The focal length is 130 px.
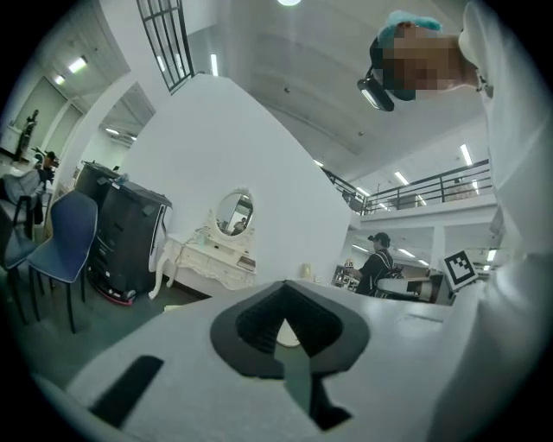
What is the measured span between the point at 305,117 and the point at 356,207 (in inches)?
155.89

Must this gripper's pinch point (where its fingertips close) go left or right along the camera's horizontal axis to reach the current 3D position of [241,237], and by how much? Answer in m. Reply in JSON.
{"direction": "left", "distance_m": 0.491}

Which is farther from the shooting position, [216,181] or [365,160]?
[365,160]

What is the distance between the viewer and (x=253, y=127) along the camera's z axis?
1.769 metres

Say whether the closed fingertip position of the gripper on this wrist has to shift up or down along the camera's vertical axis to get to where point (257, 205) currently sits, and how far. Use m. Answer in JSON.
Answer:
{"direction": "up", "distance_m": 0.228}

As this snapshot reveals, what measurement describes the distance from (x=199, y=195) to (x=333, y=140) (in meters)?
5.420

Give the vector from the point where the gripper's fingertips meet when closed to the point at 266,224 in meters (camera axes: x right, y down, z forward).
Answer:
(-0.185, 0.010, 1.586)

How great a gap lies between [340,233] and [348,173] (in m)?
4.843

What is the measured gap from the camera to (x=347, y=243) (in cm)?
438.0

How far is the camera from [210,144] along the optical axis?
1.590m

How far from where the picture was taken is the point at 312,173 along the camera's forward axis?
1923 mm

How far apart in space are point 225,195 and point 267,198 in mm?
544

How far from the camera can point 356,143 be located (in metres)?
4.374

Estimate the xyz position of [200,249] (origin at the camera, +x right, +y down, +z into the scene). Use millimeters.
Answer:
(-793, 297, 1160)

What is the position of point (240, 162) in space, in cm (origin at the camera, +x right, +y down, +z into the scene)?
(-54.3, -78.0, 167.7)

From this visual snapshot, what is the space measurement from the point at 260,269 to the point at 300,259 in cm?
56.0

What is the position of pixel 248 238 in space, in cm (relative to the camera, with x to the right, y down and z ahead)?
(-40.1, 24.8, 161.5)

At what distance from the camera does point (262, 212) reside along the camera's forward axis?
1.695 metres

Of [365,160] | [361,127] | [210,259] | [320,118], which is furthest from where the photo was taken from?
[365,160]

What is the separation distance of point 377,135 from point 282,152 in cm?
435.8

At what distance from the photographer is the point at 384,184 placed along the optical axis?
193.48 inches

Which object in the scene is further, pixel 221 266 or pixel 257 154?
pixel 257 154

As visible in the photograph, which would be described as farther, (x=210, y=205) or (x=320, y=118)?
(x=320, y=118)

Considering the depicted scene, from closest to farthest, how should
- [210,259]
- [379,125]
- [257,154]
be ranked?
[210,259] → [257,154] → [379,125]

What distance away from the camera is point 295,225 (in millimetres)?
1787

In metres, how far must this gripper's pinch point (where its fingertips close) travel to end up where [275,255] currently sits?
1.633

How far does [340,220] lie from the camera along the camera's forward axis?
6.473 feet
